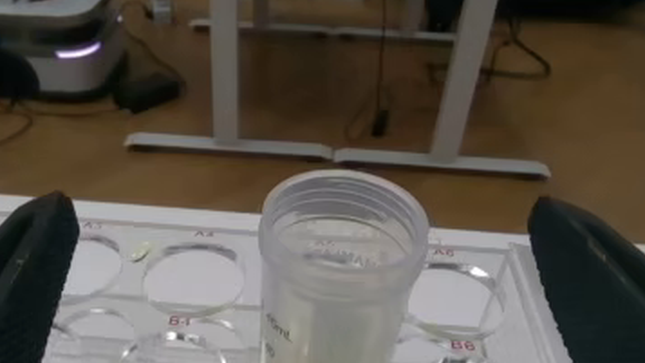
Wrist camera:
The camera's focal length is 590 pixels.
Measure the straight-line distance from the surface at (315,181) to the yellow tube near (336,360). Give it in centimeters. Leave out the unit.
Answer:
3.4
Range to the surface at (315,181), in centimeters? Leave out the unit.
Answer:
11.1
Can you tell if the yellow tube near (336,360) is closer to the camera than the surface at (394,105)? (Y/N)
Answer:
Y
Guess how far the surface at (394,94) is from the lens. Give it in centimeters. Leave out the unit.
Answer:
205.7
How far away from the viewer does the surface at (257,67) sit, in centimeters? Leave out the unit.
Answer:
217.9
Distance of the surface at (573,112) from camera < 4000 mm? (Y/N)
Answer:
Y
